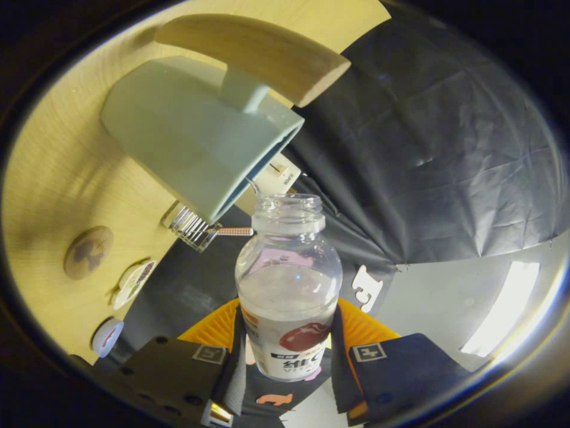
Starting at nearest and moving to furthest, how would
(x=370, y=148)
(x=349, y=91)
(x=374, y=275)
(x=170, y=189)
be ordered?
(x=170, y=189), (x=349, y=91), (x=370, y=148), (x=374, y=275)

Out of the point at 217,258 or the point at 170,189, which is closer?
the point at 170,189

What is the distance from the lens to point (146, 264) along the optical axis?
325 mm

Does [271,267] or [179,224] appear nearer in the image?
[271,267]

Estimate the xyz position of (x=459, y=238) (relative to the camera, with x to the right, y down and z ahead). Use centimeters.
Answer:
(114.2, 17.0, 88.5)

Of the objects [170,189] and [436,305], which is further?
[436,305]

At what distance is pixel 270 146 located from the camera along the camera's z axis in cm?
6.7

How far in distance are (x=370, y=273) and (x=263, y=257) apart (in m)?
1.43

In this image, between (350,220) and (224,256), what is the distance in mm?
942

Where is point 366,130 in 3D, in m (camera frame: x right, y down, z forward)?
(0.390, -0.474, 0.814)

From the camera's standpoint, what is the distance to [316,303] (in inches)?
3.44

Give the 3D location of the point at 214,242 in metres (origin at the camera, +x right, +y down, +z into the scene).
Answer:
(-0.313, 0.144, 0.817)

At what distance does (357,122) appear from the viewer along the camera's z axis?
80.1 cm

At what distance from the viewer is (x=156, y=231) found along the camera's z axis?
1.061ft

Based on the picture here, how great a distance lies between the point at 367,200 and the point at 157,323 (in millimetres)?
1378

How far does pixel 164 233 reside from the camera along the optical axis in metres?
0.37

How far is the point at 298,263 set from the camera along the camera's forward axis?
0.305 ft

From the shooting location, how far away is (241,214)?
0.93 meters

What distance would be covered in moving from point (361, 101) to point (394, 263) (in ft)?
4.88

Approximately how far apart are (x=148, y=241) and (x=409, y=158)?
1.07 meters

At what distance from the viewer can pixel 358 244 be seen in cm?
131.4

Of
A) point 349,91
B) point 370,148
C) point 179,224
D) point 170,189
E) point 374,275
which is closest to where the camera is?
point 170,189

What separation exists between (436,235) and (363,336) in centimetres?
135.8
